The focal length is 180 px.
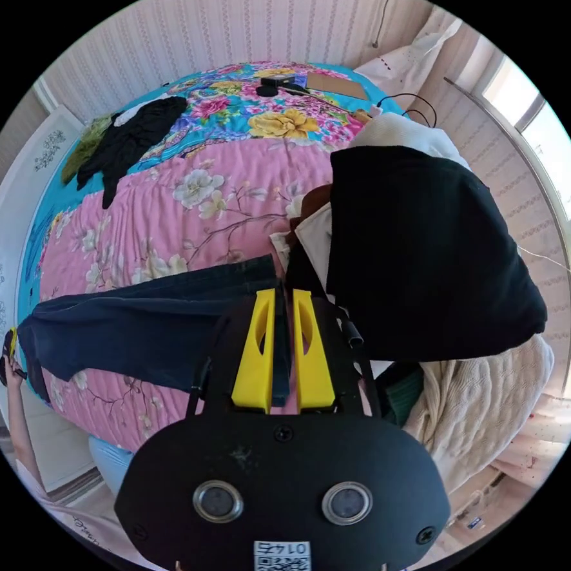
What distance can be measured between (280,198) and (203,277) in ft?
0.757

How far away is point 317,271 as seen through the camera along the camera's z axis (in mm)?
238

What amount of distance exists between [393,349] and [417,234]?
0.355 ft

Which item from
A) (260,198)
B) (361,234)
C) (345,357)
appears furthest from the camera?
(260,198)

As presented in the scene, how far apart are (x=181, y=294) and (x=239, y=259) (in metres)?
0.134

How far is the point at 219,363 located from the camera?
0.070m

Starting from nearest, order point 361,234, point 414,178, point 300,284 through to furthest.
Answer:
1. point 414,178
2. point 361,234
3. point 300,284

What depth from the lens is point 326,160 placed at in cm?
41.7

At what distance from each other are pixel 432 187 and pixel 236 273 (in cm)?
30.7

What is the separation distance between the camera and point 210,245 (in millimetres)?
344

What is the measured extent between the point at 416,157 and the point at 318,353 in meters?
0.166

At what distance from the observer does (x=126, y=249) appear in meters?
0.347

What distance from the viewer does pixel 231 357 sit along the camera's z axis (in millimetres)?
73

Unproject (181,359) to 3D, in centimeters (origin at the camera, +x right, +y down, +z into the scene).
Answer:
(-19.4, 13.7, 28.8)

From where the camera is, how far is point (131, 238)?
0.350 metres

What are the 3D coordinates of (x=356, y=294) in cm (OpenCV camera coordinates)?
(7.0, 0.9, 17.3)

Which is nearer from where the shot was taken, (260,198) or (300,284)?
(300,284)

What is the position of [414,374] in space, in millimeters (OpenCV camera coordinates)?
(197, 134, 216)

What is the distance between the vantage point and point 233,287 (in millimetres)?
319

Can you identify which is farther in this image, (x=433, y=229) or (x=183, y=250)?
(x=183, y=250)

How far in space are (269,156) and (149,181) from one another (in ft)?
1.151

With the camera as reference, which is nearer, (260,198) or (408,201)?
(408,201)

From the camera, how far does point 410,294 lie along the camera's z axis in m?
0.131
